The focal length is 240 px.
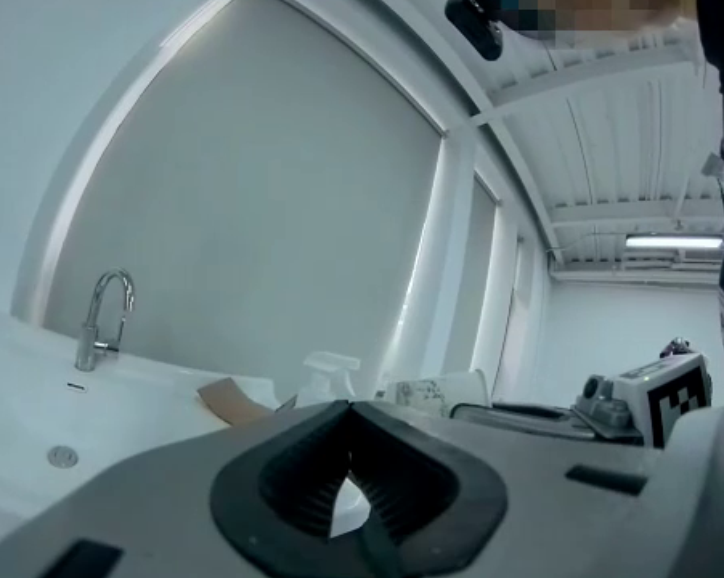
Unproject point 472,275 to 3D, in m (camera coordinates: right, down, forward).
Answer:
(0.910, -0.110, 1.899)

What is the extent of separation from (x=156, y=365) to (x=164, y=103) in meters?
0.87

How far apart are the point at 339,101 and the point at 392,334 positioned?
126.8 cm

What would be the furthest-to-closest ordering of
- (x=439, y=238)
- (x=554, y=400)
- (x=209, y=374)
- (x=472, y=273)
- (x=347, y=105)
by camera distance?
(x=554, y=400) > (x=472, y=273) > (x=439, y=238) > (x=347, y=105) > (x=209, y=374)

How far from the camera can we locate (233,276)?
78.7 cm

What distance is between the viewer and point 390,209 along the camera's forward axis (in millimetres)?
1279

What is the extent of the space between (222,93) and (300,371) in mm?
1179

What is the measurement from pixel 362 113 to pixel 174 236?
1.09 meters

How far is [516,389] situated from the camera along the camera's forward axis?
2.40 meters

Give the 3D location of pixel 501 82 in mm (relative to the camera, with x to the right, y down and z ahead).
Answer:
(1061, -1520, 1330)

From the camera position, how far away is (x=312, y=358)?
372mm

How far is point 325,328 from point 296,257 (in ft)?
1.11

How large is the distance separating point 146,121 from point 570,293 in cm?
484.4

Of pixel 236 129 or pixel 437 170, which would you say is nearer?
pixel 236 129

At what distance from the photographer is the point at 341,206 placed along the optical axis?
106.6 centimetres

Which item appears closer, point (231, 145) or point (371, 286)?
point (231, 145)

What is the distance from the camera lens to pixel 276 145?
2.785 ft

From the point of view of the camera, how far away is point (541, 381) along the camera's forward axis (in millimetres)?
3076

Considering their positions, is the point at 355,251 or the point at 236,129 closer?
the point at 236,129

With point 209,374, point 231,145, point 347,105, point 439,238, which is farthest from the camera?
point 439,238

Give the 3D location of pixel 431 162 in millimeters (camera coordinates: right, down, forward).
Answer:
(481, -862, 1521)

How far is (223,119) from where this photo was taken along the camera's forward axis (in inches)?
27.72

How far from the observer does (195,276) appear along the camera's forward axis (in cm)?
70.1
